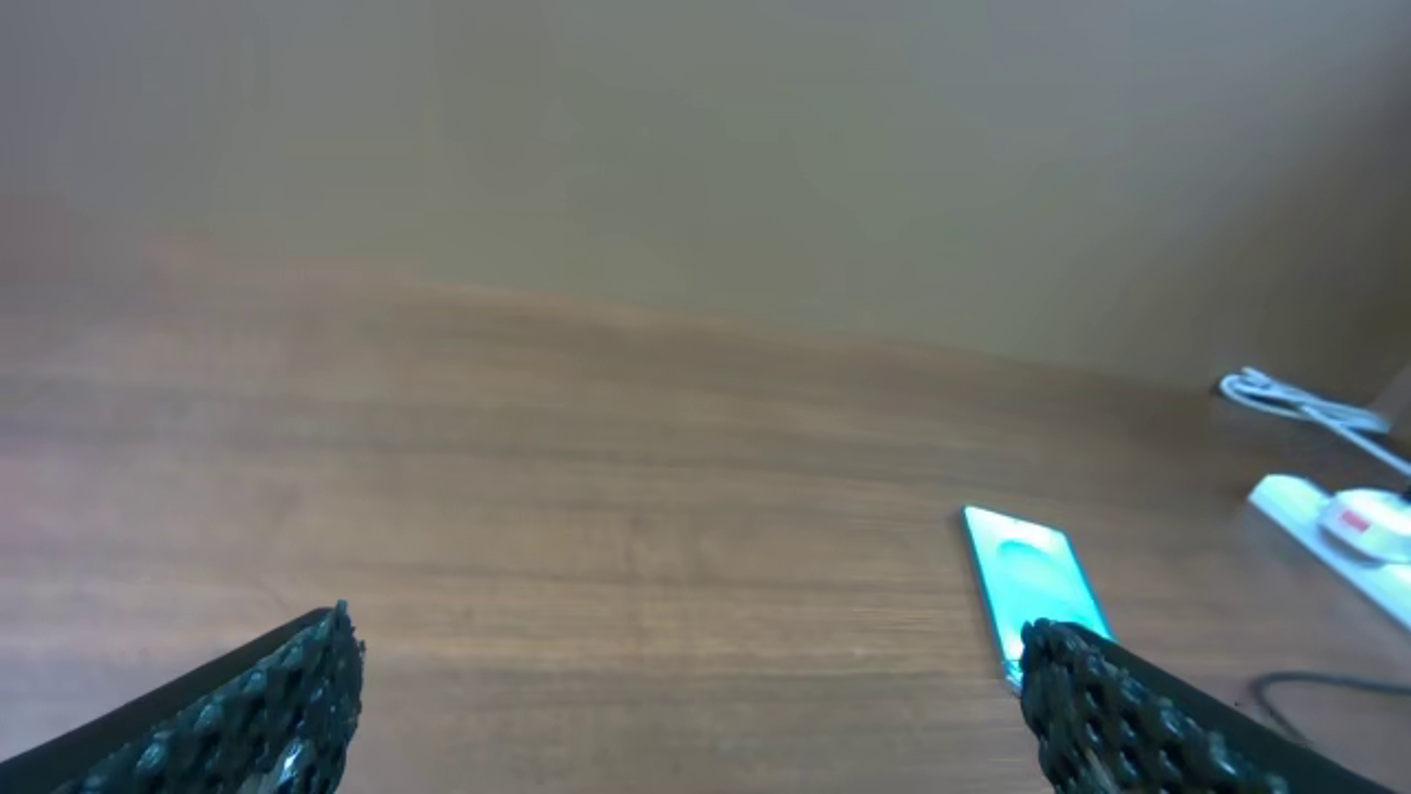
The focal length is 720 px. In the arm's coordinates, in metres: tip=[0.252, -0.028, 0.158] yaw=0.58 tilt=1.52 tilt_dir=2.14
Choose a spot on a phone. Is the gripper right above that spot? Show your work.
Phone: pixel (1037, 587)
Spot straight below the gripper: below the picture
Error right in the picture ≈ 0.230 m
Error up in the picture ≈ 0.233 m
Picture right, in the arm's axes = (cos(yaw), sin(yaw)) = (cos(0.58), sin(0.58)) = (0.836, 0.548)
Picture up, in the arm's axes = (-sin(yaw), cos(yaw)) = (-0.548, 0.836)
Move = error right × picture right + error up × picture up = 0.230 × (0.836, 0.548) + 0.233 × (-0.548, 0.836) = (0.065, 0.321) m
Target = tip + move = (0.252, -0.028) + (0.065, 0.321) = (0.317, 0.293) m
Length of the move = √(0.065² + 0.321²) = 0.328 m
Lined up (within 0.02 m)? 0.328 ≥ 0.02, so no
